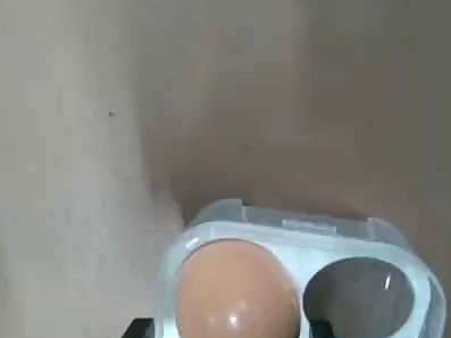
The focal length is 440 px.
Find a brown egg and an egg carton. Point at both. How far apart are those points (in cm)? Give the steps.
Brown egg: pixel (237, 308), depth ~ 13.9 cm
Egg carton: pixel (306, 241), depth ~ 15.6 cm
Difference across the image ~ 3.0 cm
Depth difference = 15.6 - 13.9 = 1.7 cm
Straight-line distance = sqrt(difference across the image**2 + depth difference**2) = sqrt(3.0**2 + 1.7**2) = 3.4 cm
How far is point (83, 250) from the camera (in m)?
0.20
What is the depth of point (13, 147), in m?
0.19
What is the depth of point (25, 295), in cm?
20.8
